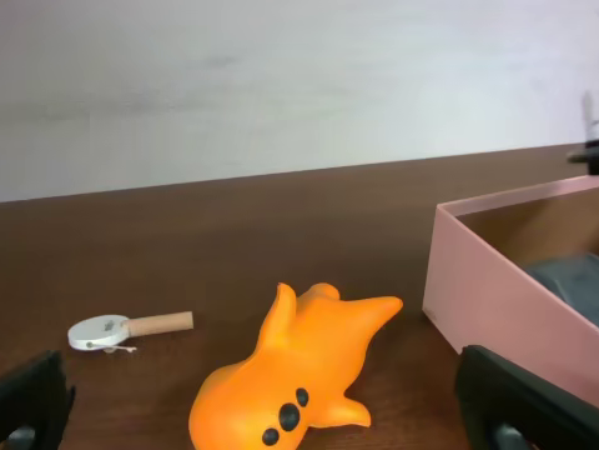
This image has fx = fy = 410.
> which way to nudge the arm for the tan wooden handle, left or right
left
> What is the current distance between the fingertips and the orange toy?
about 13.1 cm
> I need the approach-axis distance from the fingertips to the tan wooden handle.
about 19.9 cm
